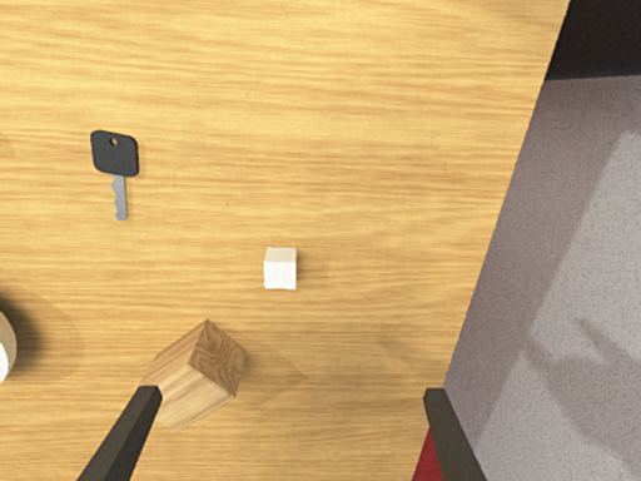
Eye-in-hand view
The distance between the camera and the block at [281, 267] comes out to 0.186 m.
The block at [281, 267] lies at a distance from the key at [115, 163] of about 0.112 m.
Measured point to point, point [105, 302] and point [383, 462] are 0.321 m apart.
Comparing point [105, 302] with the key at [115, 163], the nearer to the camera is the key at [115, 163].
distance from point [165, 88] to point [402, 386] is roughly 0.289 m
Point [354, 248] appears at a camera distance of 0.204 m.
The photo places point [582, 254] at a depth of 0.422 m.
